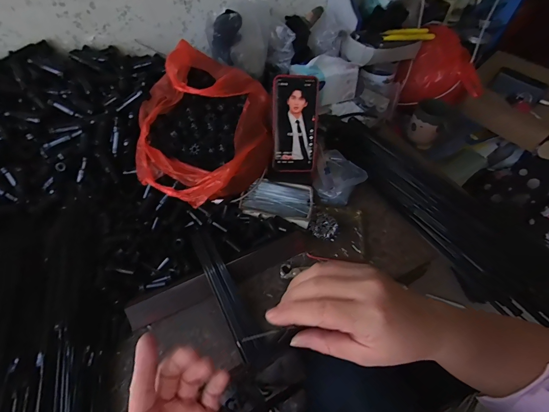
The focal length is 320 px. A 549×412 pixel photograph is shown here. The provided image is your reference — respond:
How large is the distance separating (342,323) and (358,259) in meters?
0.345

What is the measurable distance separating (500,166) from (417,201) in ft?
2.710

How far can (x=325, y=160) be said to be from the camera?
649mm

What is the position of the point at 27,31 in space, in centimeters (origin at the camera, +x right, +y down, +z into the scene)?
(-46.4, -32.9, 59.3)

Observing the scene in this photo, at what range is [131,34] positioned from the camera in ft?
2.222

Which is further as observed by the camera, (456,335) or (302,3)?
(302,3)

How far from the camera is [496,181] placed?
3.886 ft

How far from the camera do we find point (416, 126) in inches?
31.80

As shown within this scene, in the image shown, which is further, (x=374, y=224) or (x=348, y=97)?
(x=348, y=97)

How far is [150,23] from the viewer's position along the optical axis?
0.677 metres

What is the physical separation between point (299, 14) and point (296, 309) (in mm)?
874

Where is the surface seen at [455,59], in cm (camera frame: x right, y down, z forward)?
(46.3, -37.3, 80.6)

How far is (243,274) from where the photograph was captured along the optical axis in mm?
497

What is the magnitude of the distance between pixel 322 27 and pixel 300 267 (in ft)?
1.979

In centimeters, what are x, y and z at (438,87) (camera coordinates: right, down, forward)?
(44.2, -31.9, 84.9)

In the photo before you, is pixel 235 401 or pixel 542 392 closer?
pixel 542 392

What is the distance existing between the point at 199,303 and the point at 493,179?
3.955 feet

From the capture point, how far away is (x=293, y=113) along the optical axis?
0.553 m

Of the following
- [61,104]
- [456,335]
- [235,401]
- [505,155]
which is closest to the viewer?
[456,335]

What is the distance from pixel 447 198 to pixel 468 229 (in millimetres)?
66

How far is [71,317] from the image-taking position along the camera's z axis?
15.93 inches

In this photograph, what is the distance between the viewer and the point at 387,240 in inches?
22.87

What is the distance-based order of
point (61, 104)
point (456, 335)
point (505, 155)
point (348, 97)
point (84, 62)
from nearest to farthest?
point (456, 335) → point (61, 104) → point (84, 62) → point (348, 97) → point (505, 155)
